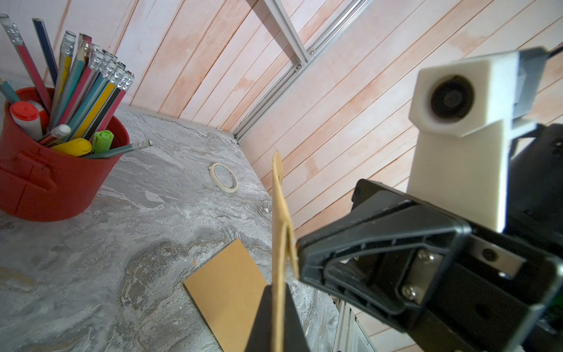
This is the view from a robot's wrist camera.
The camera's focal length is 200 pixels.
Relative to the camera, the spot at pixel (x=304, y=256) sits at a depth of 0.088 m.
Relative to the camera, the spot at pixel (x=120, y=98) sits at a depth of 0.227 m.
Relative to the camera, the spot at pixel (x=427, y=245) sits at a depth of 0.096 m.
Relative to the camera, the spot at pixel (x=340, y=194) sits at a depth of 0.709 m.
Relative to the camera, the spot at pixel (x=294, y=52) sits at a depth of 0.656 m.
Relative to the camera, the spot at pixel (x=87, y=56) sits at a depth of 0.190 m.
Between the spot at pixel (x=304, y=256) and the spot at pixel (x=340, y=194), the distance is 0.657 m.
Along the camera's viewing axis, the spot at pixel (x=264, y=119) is 0.800 m out.
